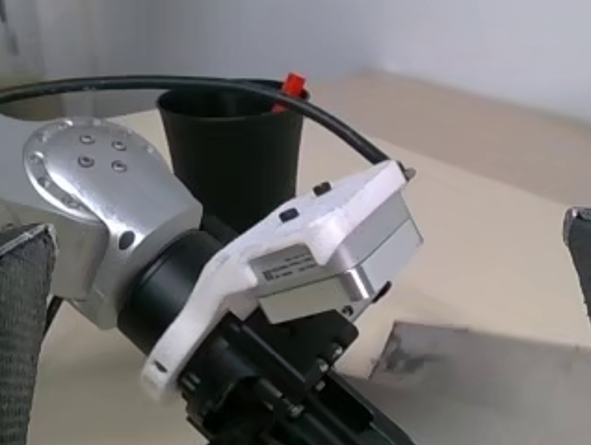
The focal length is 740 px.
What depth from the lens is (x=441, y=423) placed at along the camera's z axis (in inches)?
12.25

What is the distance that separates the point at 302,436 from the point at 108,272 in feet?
0.276

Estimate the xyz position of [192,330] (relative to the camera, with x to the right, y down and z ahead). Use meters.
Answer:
(-0.032, 0.033, 0.225)

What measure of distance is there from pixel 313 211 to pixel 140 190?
6.9 centimetres

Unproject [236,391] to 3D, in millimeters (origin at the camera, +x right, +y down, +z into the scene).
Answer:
(-19, 54, 236)

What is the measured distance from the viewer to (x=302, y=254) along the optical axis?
0.669 feet

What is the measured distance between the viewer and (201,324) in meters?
0.224

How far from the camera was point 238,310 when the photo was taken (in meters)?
0.223

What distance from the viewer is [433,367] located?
0.346m

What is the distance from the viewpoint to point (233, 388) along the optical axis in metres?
0.233

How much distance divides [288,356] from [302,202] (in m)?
0.051

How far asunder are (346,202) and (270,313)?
4.3 centimetres

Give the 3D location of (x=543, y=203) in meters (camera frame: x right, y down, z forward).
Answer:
(0.177, -0.014, 0.540)

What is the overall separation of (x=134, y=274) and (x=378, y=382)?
0.460 ft

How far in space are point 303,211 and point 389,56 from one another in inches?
27.28

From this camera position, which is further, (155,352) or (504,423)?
(504,423)

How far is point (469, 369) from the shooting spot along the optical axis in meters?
0.344

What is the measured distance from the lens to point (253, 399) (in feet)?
0.776

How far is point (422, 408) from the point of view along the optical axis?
0.320 m
